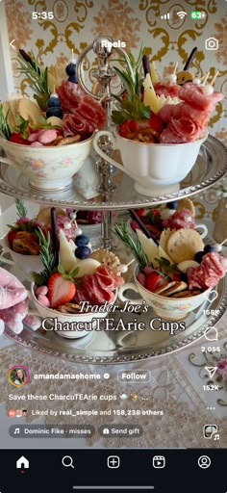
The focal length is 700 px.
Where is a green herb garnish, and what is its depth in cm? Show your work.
Pixel: (132, 90)
Edge pixels: (129, 118), (131, 53)
Span in pixels = √((131 − 129)² + (118 − 53)²) = 65 px
Actual span ≈ 6.7 cm
Distance = focal length × actual span ÷ span in pixels = 700 × 6.7 ÷ 65 = 72.2 cm
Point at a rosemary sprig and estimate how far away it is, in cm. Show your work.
Pixel: (35, 77)
Edge pixels: (23, 50), (45, 107)
Span in pixels = √((45 − 23)² + (107 − 50)²) = 61 px
Actual span ≈ 6.6 cm
Distance = focal length × actual span ÷ span in pixels = 700 × 6.6 ÷ 61 = 75.7 cm
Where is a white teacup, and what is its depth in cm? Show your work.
Pixel: (152, 162)
Edge pixels: (94, 149), (189, 169)
Span in pixels = √((189 − 94)² + (169 − 149)²) = 97 px
Actual span ≈ 9.8 cm
Distance = focal length × actual span ÷ span in pixels = 700 × 9.8 ÷ 97 = 70.7 cm
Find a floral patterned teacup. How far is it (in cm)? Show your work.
Pixel: (163, 301)
Edge pixels: (119, 290), (197, 307)
Span in pixels = √((197 − 119)² + (307 − 290)²) = 80 px
Actual span ≈ 8.6 cm
Distance = focal length × actual span ÷ span in pixels = 700 × 8.6 ÷ 80 = 75.2 cm
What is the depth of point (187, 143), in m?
0.679
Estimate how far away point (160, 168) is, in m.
0.697
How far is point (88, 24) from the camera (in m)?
0.753
